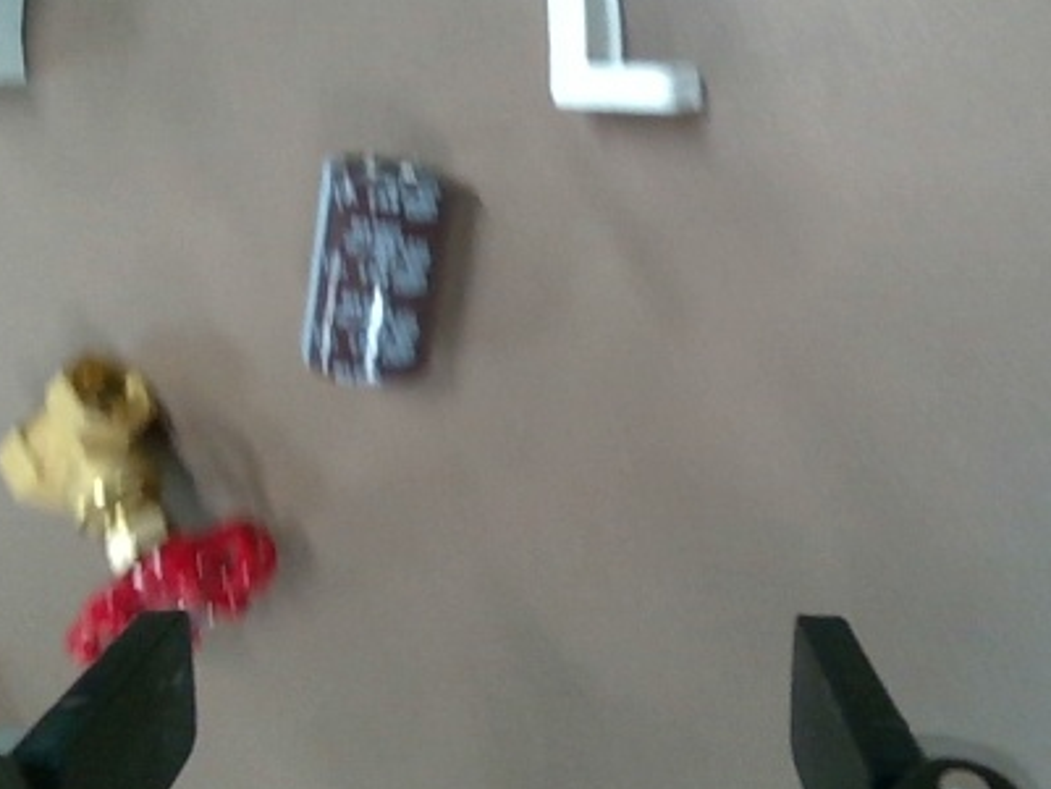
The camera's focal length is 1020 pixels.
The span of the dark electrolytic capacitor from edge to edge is 26 millimeters.
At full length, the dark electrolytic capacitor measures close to 50 millimeters.
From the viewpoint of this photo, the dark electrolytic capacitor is 218 millimeters away.
